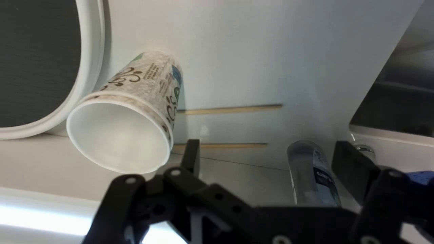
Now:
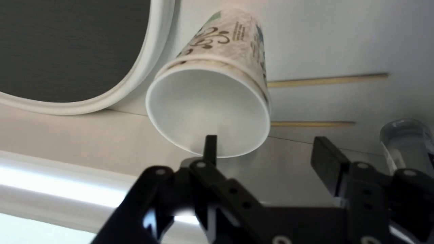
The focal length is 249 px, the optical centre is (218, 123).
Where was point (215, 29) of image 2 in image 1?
[132, 69]
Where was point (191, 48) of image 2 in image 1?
[107, 85]
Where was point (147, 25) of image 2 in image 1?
[80, 61]
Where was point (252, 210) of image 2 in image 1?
on the gripper
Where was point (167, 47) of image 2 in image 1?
[102, 79]
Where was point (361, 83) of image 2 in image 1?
[265, 111]
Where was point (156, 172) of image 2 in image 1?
on the gripper
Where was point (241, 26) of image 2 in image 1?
[155, 67]
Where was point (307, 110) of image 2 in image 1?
[227, 133]
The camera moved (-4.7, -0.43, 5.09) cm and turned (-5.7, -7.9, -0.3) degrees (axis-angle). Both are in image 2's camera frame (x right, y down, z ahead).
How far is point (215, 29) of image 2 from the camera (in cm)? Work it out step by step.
Same point in image 1: (132, 69)
Lens distortion: small
Corrected for the turn = (132, 69) rotated by (5.7, 7.9, 0.3) degrees = (168, 45)
Parallax in x = 168 − 215 = -47 px
Pixels from centre = 168 − 218 = -50 px
Depth = (focal length × move right − pixels from centre × move ahead) ÷ parallax = (249 × (-4.7) − (-50) × 5.09) ÷ (-47) = (-1170.3 − (-254.5)) ÷ (-47) = -915.8 ÷ (-47) = 19.5 cm
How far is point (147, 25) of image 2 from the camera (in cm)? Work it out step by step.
Same point in image 1: (80, 61)
Lens distortion: small
Corrected for the turn = (80, 61) rotated by (5.7, 7.9, 0.3) degrees = (119, 38)
Parallax in x = 119 − 147 = -28 px
Pixels from centre = 119 − 218 = -99 px
Depth = (focal length × move right − pixels from centre × move ahead) ÷ parallax = (249 × (-4.7) − (-99) × 5.09) ÷ (-28) = (-1170.3 − (-503.91)) ÷ (-28) = -666.39 ÷ (-28) = 23.8 cm
